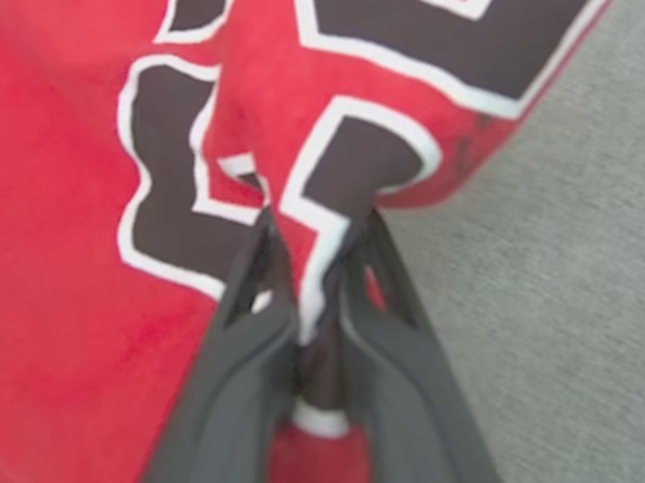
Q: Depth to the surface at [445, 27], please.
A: 8.6 cm or so.
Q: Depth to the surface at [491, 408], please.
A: 21.1 cm or so.
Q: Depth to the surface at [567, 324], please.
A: 21.7 cm or so.
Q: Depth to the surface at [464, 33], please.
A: 8.6 cm or so.
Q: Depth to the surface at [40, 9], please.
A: 14.7 cm or so.
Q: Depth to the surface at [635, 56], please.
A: 24.2 cm or so.
